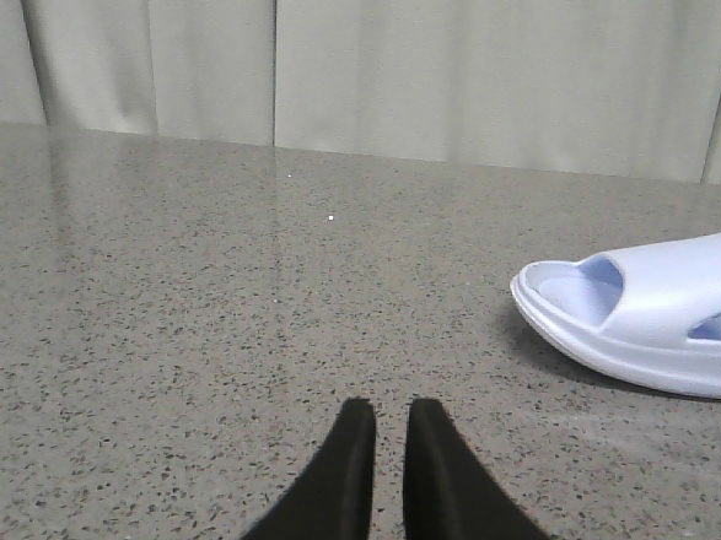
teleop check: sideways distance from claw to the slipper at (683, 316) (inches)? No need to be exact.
Right: 5 inches.
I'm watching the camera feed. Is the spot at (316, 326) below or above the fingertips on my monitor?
Above.
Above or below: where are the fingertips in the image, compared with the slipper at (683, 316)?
Below.
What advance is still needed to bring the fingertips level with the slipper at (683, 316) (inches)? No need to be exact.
~6 inches.
